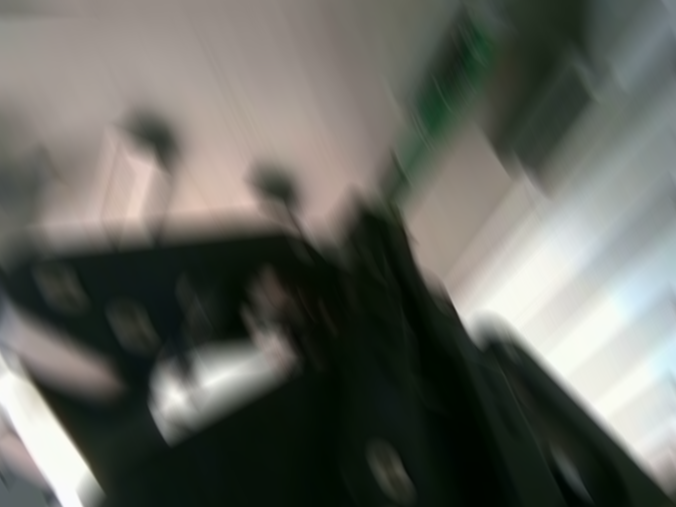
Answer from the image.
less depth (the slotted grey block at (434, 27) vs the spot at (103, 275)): The spot at (103, 275).
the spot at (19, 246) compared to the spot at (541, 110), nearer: The spot at (541, 110).
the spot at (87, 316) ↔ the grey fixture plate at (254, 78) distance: 11 centimeters.
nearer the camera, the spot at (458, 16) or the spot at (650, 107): The spot at (458, 16).
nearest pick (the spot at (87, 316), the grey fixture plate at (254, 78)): The spot at (87, 316).
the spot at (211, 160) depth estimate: 18 centimeters.
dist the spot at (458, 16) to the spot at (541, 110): 4 centimeters.
